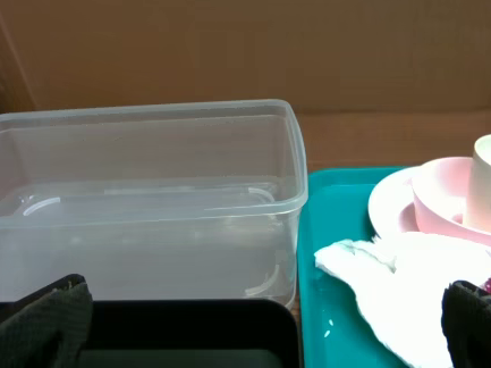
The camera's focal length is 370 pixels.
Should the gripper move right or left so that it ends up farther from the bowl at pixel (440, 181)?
left
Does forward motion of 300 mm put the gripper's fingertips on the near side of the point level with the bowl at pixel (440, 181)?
no
